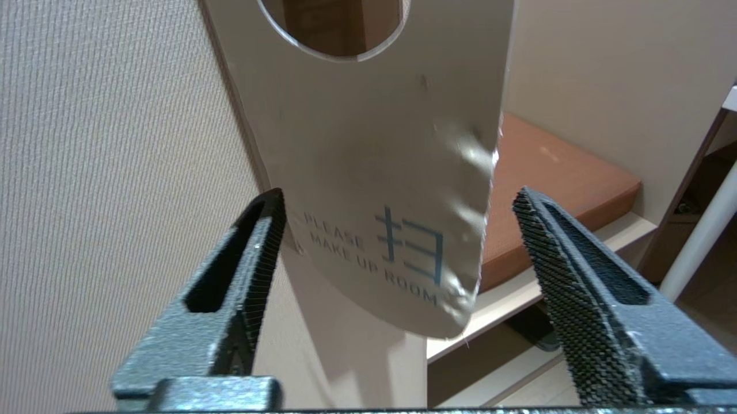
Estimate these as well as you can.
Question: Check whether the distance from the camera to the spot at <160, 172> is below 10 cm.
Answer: nope

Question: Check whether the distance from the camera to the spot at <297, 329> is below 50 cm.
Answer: yep

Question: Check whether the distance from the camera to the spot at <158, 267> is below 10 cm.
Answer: nope

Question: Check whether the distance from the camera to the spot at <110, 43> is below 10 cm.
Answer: nope

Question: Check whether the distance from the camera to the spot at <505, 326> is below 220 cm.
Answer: yep

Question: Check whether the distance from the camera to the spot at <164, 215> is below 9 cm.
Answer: nope

